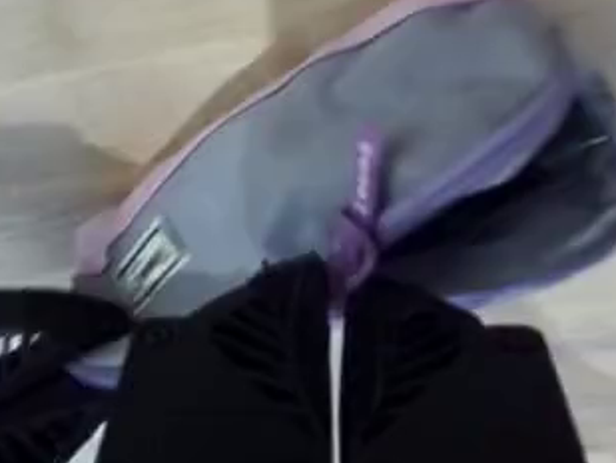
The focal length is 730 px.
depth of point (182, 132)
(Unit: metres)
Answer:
Approximately 0.299 metres.
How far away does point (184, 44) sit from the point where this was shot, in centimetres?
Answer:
Approximately 27.3 centimetres.
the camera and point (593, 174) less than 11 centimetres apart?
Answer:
No.
